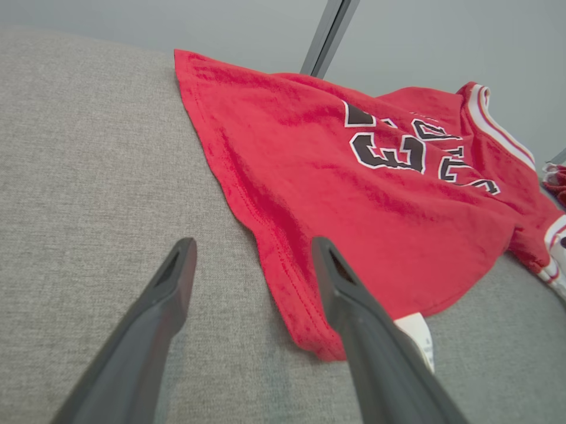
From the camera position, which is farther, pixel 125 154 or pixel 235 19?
pixel 235 19

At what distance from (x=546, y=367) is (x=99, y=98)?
1.244 feet

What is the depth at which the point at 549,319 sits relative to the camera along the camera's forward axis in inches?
8.92

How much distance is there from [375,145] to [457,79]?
685 mm

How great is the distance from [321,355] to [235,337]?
0.137 feet

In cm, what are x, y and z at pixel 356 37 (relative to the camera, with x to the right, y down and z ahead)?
(15.9, -38.1, 65.5)

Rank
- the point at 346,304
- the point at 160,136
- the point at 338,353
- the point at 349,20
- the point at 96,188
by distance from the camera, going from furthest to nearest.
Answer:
the point at 349,20 > the point at 160,136 > the point at 96,188 > the point at 338,353 > the point at 346,304

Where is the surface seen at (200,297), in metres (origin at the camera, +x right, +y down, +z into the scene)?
(-0.042, 0.043, 0.142)

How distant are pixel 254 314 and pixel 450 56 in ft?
2.751

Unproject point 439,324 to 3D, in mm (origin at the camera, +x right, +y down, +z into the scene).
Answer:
(99, 71, 185)

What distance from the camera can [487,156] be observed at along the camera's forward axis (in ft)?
1.078

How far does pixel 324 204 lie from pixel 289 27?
55.1 cm

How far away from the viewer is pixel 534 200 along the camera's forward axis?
1.038ft

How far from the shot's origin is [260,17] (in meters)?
0.573

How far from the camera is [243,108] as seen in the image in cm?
25.0

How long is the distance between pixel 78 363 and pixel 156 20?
2.022 feet

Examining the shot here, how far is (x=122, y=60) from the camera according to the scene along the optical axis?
0.906 ft

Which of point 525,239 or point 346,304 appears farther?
point 525,239

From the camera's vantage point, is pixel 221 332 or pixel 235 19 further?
pixel 235 19

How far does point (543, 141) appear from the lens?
3.367 feet

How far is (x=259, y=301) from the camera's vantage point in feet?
0.497

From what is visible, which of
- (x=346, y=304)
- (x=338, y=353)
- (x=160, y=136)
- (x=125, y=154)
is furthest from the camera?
(x=160, y=136)

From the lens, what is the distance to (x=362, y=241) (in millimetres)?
185
